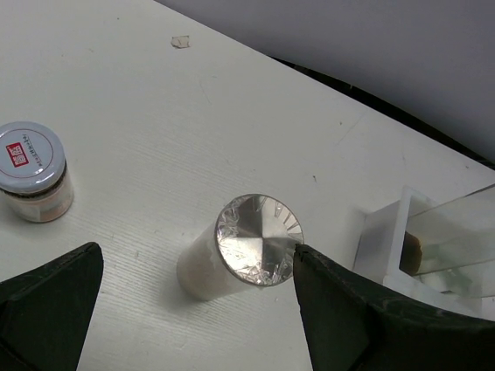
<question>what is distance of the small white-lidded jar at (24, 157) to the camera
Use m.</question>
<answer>Depth: 0.273 meters.</answer>
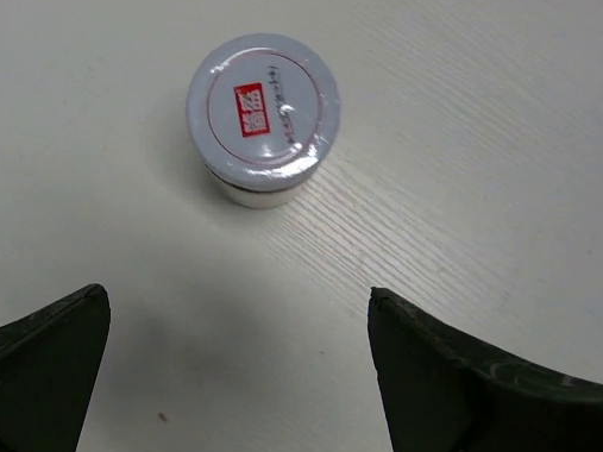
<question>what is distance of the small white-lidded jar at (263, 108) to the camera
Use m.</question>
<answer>Depth: 0.182 meters.</answer>
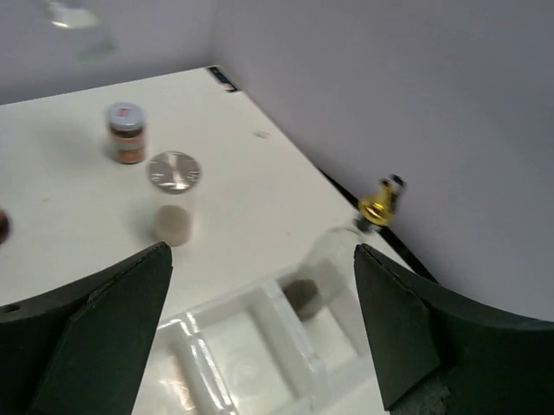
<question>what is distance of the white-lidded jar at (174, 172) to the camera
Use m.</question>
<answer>Depth: 0.452 meters.</answer>
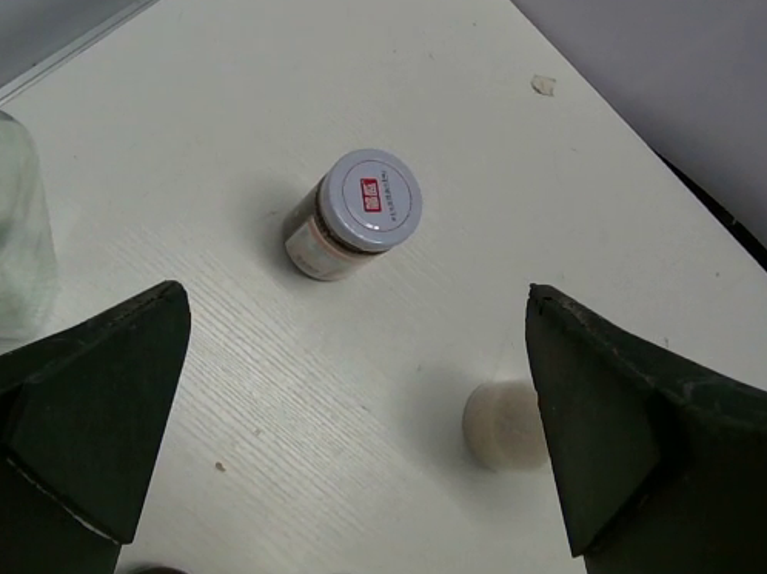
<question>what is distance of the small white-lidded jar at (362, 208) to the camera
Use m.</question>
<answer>Depth: 0.350 meters.</answer>
